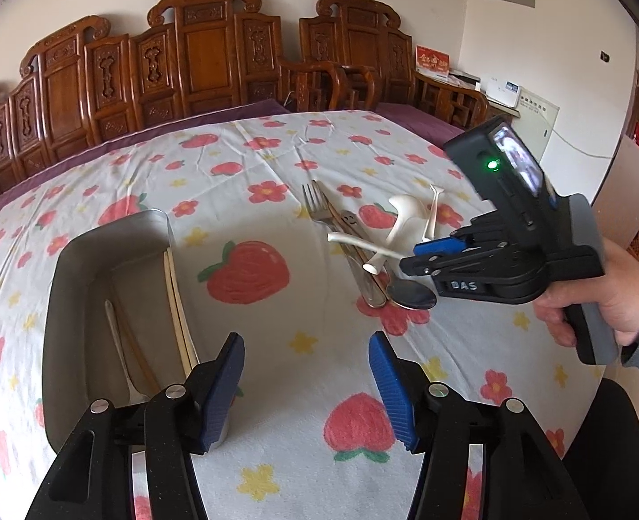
The surface at (292, 408) is it farther from camera than the surface at (353, 459)? Return a boolean. true
For my depth test, please say which of the surface at (221, 183) and the surface at (472, 316) is the farther object. surface at (221, 183)
I'd like the distance from the camera to the surface at (189, 207). Measure in centimeters. Just the number. 31.5
I'd like the distance from the camera to the surface at (385, 410). Measure in centimeters. Just the number. 16.8
Would you say the surface at (486, 195) sits under 30 cm away from the camera? Return a boolean. true
Taking depth into account, what's the distance between the surface at (486, 195) and the surface at (292, 408) in centimeters? Just the number. 18.1
Find the distance between the surface at (353, 459) and the surface at (189, 207). Measure in centimeters. Just the number. 32.2
Give the 3D distance separating the surface at (221, 183) and the surface at (385, 410). Measure in centimeters. Just the number. 34.0
